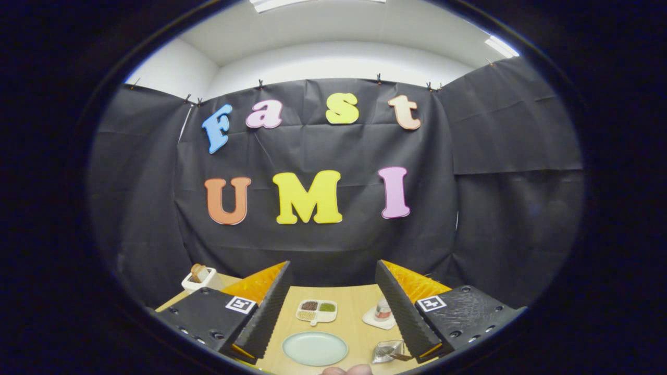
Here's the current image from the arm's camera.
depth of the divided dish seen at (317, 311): 48.5 centimeters
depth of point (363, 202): 88.9 centimeters
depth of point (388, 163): 94.1 centimeters
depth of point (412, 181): 92.4 centimeters
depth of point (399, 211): 89.3 centimeters
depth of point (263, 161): 89.5 centimeters
